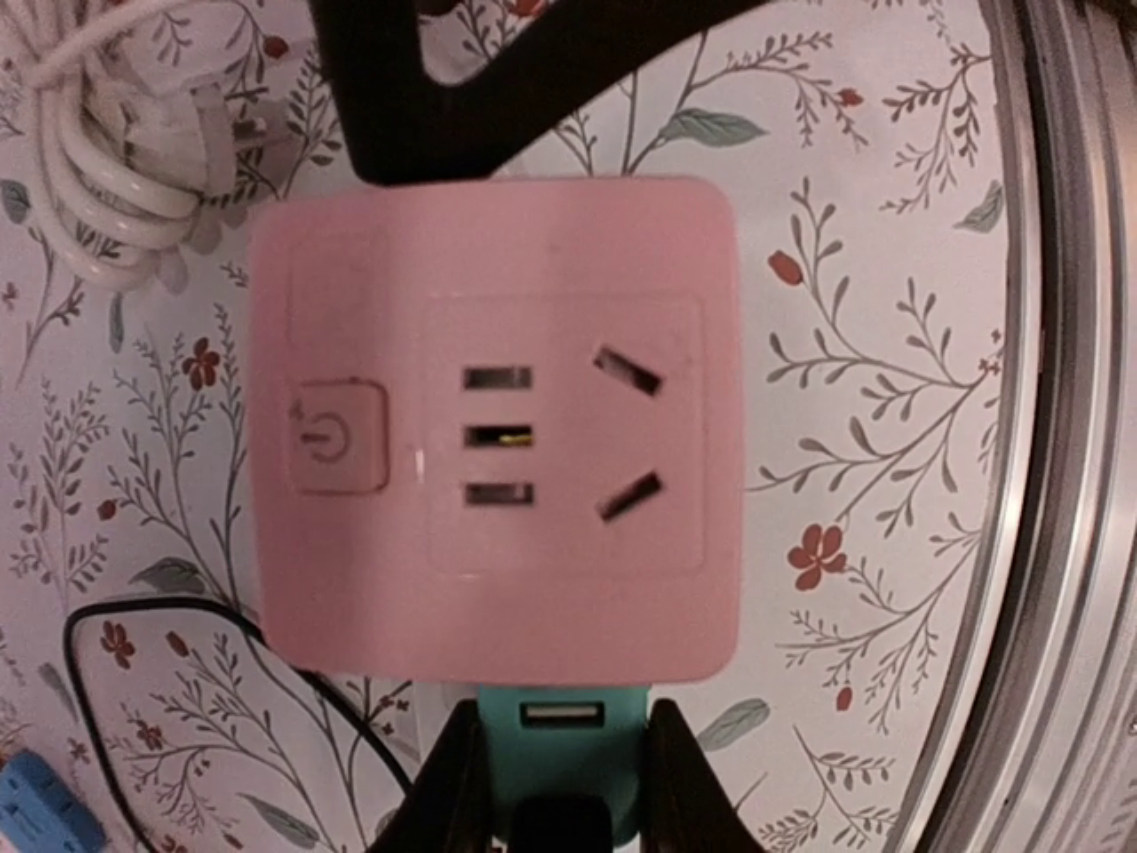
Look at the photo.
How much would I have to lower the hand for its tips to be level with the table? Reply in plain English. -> The drop is 6.5 cm.
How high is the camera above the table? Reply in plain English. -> It's 15.5 cm up.
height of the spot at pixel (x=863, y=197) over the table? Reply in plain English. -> Its height is 0.0 cm.
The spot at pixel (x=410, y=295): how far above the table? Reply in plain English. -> Its height is 9.0 cm.
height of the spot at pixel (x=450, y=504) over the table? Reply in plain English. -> It's 9.1 cm up.
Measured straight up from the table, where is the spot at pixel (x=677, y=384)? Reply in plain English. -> Its height is 9.1 cm.
